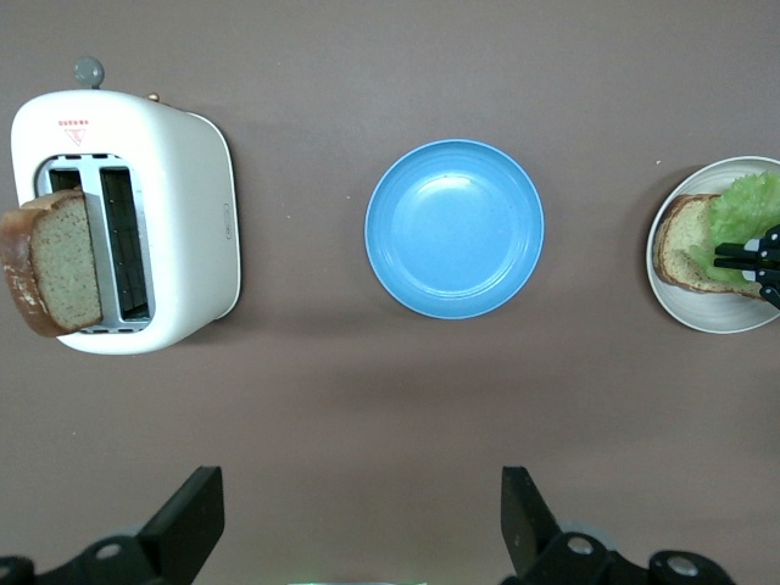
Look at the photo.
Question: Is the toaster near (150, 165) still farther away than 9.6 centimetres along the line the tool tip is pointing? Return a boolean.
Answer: True

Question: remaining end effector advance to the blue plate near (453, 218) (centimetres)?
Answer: Approximately 38.8 centimetres

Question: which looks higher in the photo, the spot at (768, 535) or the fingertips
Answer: The fingertips

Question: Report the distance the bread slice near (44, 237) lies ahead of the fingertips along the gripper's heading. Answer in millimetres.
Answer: Approximately 184 millimetres

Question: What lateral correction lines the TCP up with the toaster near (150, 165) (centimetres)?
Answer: 18.9 centimetres left

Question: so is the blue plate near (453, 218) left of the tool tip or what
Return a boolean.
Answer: False

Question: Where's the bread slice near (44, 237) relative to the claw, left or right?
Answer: Left

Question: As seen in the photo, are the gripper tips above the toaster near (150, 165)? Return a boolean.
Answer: False

